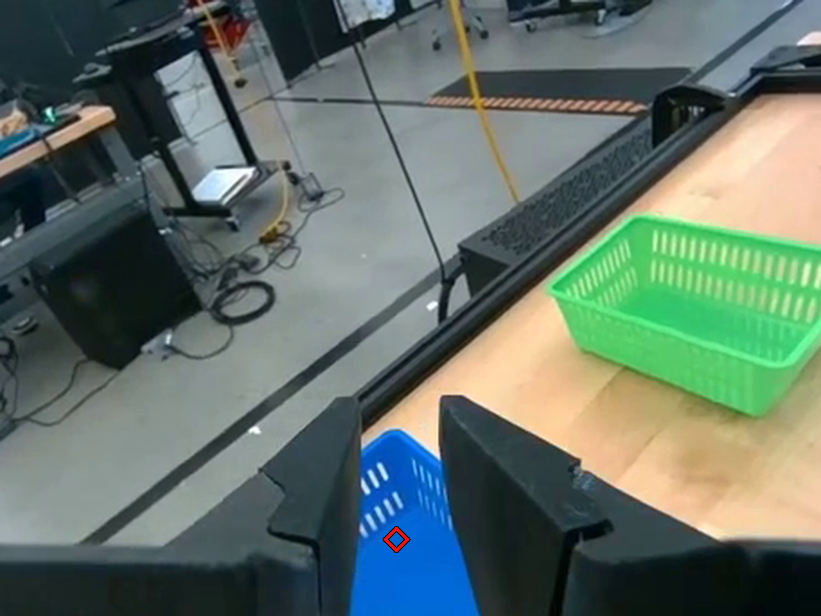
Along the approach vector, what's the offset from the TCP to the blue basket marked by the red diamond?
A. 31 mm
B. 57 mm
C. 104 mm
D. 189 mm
D. 189 mm
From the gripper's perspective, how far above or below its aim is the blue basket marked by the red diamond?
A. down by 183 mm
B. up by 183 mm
A. down by 183 mm
